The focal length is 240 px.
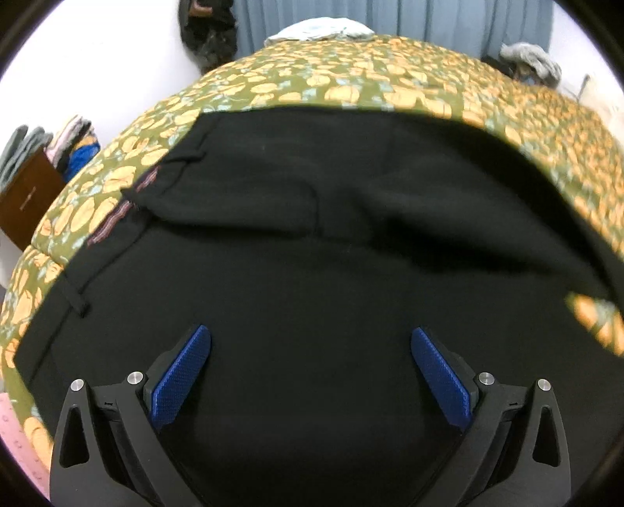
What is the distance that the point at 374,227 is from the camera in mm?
124

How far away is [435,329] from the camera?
9.9 centimetres

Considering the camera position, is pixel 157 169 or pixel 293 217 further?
pixel 157 169

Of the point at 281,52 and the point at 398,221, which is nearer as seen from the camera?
the point at 398,221

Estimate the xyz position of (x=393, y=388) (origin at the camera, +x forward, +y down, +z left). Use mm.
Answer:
(87, 55, -36)

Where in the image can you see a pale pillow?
[320, 31]

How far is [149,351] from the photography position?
0.09 meters

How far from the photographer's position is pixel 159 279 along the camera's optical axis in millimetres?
117

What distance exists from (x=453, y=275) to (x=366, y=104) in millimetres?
230

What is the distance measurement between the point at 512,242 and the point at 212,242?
0.568 ft

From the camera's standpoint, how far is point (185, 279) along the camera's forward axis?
11.6 cm

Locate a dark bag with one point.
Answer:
(210, 35)

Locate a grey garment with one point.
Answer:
(530, 62)

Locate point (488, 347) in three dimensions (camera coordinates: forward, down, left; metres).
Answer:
(0.087, 0.043, -0.086)

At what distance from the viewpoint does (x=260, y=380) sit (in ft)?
0.30

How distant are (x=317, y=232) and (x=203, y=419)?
0.11m

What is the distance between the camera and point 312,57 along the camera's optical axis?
0.45 meters

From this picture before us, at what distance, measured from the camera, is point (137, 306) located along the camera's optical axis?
0.350 ft

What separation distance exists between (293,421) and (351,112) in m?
0.27
